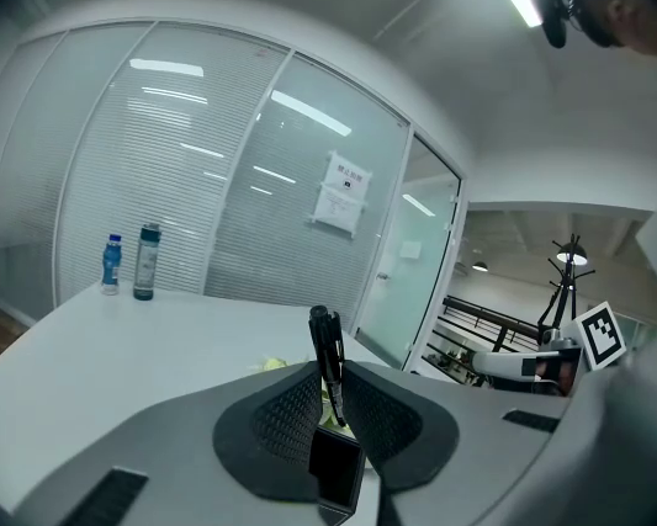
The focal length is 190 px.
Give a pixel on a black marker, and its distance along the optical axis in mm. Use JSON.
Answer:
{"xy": [326, 345], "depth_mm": 100}

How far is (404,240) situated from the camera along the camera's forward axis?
2.21 meters

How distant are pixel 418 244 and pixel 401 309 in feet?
2.62

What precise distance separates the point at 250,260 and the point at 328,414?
0.94 metres

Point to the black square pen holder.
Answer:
(339, 477)

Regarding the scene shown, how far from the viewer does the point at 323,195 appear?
1149 mm

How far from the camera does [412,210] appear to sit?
2148 millimetres

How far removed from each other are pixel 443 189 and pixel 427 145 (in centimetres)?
59.9

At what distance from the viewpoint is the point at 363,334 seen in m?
2.48

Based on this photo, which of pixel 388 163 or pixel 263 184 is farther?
pixel 388 163

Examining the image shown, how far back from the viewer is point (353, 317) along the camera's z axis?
1.40 m

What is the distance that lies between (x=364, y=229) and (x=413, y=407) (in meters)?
1.32

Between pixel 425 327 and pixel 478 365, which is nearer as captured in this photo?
pixel 478 365

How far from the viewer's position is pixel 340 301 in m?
1.33

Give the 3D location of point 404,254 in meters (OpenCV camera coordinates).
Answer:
(0.939, -0.109, 2.179)

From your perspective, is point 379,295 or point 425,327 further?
point 379,295

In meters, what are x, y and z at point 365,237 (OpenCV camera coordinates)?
(0.269, -0.190, 1.331)

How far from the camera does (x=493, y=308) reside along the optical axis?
3.90m

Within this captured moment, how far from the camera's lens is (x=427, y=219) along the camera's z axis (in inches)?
78.45
